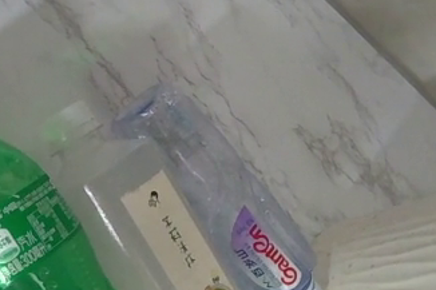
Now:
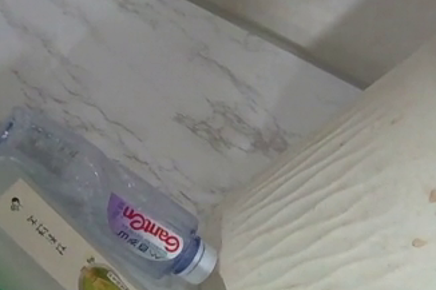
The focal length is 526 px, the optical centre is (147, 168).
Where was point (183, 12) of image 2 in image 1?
[321, 14]
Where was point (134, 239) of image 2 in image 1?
[251, 261]
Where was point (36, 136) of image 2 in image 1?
[177, 122]
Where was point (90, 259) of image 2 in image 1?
[215, 279]
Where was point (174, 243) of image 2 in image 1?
[291, 276]
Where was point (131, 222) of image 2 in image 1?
[255, 243]
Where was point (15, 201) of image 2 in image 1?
[154, 195]
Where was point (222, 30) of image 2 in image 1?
[354, 43]
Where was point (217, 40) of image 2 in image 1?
[347, 53]
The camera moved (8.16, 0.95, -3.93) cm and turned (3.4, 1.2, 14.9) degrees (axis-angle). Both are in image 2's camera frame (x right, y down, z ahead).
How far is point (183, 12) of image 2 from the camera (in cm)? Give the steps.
Match in image 1: (321, 14)
Lens distortion: small
Corrected for the turn = (321, 14) rotated by (-3.4, -1.2, -14.9) degrees = (266, 11)
Parallax in x = 266 - 183 = 83 px
Pixels from centre = 266 - 147 = 119 px
Depth = (focal length * move right - pixels from centre * move ahead) / parallax = (526 * 8.16 - 119 * (-3.93)) / 83 = (4292.16 - (-467.67)) / 83 = 4759.83 / 83 = 57.3 cm
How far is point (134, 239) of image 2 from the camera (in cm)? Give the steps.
Match in image 1: (251, 261)
Lens distortion: small
Corrected for the turn = (251, 261) rotated by (-3.4, -1.2, -14.9) degrees = (265, 264)
Parallax in x = 265 - 134 = 131 px
Pixels from centre = 265 - 147 = 118 px
Depth = (focal length * move right - pixels from centre * move ahead) / parallax = (526 * 8.16 - 118 * (-3.93)) / 131 = (4292.16 - (-463.74)) / 131 = 4755.9 / 131 = 36.3 cm
